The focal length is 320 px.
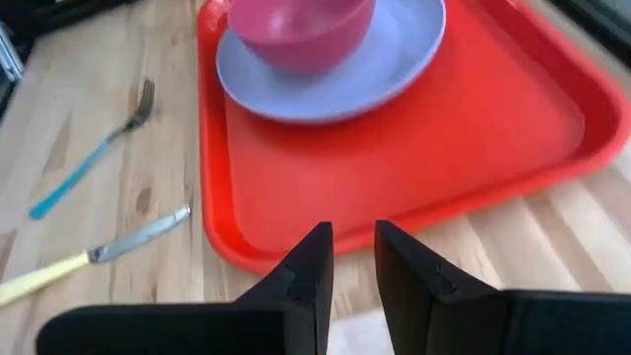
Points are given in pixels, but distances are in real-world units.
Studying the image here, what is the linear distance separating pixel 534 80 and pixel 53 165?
1.810 ft

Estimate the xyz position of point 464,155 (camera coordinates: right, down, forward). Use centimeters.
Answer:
(12.8, -1.9, 27.3)

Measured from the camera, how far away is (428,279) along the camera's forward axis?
0.210 feet

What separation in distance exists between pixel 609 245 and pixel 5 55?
83.4cm

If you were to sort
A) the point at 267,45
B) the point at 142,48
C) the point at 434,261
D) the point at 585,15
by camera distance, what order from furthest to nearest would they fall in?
1. the point at 142,48
2. the point at 585,15
3. the point at 267,45
4. the point at 434,261

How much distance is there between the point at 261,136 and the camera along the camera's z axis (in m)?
0.341

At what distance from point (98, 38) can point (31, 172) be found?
27.7cm

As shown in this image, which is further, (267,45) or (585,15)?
(585,15)

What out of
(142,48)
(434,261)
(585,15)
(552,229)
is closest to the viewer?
(434,261)

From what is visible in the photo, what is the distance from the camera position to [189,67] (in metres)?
0.443

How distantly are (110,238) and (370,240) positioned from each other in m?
0.263

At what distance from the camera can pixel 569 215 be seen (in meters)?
0.231

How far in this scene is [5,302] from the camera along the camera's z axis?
0.305 meters

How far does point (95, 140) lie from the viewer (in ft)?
1.347

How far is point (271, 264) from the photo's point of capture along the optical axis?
0.799 ft

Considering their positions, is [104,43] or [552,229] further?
[104,43]

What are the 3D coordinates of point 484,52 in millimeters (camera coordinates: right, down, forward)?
(175, -129, 328)

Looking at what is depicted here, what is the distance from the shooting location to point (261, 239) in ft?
0.919

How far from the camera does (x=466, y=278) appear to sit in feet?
0.209

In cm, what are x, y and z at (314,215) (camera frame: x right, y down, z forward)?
(-0.1, 3.3, 28.0)

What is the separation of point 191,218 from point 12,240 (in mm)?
218

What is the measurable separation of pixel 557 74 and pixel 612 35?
0.069m

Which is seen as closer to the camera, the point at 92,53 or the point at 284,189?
the point at 284,189
